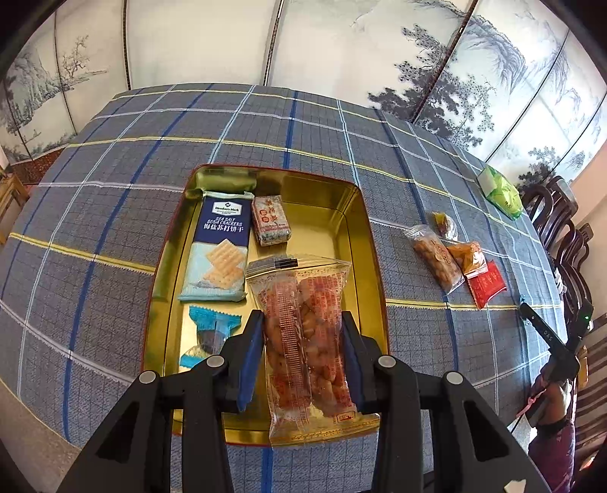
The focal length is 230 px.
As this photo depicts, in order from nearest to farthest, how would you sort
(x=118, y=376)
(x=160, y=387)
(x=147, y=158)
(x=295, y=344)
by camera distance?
1. (x=160, y=387)
2. (x=295, y=344)
3. (x=118, y=376)
4. (x=147, y=158)

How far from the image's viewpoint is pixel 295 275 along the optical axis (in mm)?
120

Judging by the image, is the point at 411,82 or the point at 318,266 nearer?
the point at 318,266

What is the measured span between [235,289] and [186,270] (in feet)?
0.159

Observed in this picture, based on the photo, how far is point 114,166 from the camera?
0.247 meters

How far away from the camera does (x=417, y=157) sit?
421mm

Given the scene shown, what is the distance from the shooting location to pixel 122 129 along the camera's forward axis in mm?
291

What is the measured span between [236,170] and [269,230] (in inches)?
2.89

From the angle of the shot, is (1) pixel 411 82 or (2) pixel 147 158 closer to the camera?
(2) pixel 147 158

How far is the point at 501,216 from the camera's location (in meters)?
0.417

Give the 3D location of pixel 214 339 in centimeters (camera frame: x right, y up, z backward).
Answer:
(-6.5, -6.0, -15.8)

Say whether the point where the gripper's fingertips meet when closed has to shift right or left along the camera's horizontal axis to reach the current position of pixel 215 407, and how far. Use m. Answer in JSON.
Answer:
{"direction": "left", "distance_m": 0.025}

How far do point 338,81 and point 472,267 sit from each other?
0.632m

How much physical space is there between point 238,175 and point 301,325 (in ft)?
0.594

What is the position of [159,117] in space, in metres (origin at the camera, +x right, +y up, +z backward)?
(-0.271, 0.266, -0.322)

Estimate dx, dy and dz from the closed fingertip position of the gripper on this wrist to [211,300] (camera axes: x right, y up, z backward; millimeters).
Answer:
(-79, -2, -61)

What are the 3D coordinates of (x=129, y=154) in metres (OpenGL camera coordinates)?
(-0.270, 0.162, -0.264)

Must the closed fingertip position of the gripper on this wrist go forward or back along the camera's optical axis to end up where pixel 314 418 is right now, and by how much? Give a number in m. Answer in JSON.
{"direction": "back", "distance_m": 0.040}

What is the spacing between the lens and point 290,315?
0.356 feet

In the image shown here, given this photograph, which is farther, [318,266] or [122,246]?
[122,246]

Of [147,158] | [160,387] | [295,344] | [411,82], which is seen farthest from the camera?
[411,82]

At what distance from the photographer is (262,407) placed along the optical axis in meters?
0.162

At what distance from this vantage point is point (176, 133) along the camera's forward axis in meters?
0.303

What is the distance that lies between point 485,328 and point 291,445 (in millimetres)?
315

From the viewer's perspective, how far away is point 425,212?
32.6 cm

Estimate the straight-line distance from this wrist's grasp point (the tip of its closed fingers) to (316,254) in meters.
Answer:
0.122

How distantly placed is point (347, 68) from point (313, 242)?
610mm
